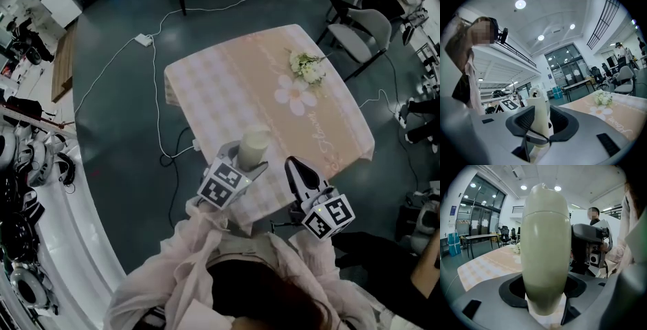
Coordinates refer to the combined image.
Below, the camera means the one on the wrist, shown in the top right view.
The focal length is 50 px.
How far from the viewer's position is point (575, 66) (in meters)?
3.922

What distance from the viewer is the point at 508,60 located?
1.525 meters

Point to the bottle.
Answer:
[539, 109]

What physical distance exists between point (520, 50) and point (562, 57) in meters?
3.834

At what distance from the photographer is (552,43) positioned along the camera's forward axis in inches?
160.59

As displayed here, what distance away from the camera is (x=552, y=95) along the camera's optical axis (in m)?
4.166

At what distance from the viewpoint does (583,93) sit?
2.254m

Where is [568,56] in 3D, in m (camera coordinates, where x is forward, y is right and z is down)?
(4.155, 2.568, -2.445)

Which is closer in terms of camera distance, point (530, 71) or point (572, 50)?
point (530, 71)

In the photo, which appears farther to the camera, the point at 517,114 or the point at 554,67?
the point at 554,67

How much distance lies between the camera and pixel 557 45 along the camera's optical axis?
4.193 meters

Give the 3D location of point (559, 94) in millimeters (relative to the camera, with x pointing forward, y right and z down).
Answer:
(3296, 1167, 942)

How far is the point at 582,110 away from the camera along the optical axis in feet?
1.001

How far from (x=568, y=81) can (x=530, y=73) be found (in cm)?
323.7

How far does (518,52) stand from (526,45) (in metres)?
1.847

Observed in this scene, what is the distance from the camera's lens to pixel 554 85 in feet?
13.760

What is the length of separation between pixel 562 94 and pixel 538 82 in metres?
2.467

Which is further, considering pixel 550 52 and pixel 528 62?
pixel 550 52
